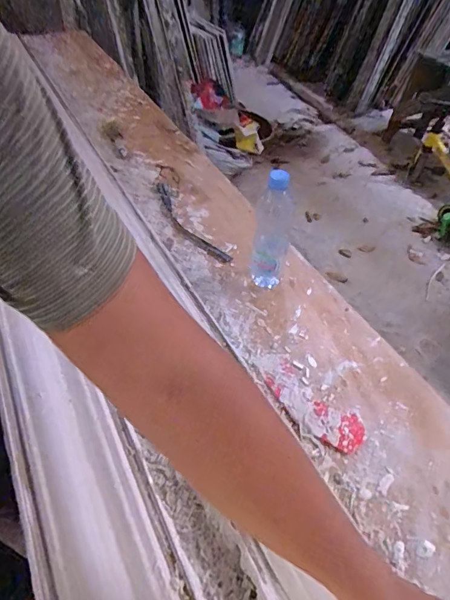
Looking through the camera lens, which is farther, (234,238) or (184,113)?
(184,113)

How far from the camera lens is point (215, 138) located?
2490mm

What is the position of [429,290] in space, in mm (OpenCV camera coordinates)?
(975, -45, 2047)

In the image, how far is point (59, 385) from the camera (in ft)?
2.081

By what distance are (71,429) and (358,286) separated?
72.05 inches

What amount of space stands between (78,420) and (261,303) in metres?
0.387

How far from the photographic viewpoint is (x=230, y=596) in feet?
1.620

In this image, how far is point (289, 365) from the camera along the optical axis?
72.0 centimetres

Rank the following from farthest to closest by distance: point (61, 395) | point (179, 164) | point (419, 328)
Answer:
point (419, 328), point (179, 164), point (61, 395)

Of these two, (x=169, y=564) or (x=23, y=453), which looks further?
(x=23, y=453)

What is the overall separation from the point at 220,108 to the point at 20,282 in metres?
2.492

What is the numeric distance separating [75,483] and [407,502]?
0.437 meters

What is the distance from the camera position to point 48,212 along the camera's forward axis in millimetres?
236

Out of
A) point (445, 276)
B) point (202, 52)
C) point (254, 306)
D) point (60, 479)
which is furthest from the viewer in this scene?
point (202, 52)

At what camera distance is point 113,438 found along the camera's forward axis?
57.5 centimetres

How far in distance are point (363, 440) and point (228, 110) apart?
7.468 ft

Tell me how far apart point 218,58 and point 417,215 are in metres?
1.419

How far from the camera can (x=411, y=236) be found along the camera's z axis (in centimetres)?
227.8

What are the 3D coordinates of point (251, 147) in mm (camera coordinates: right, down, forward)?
(153, -888, 2491)

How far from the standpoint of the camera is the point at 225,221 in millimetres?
1016

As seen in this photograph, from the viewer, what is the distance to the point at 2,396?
2.043 feet

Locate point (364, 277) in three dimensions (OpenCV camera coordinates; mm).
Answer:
(706, -115, 2170)

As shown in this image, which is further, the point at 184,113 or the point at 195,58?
the point at 195,58
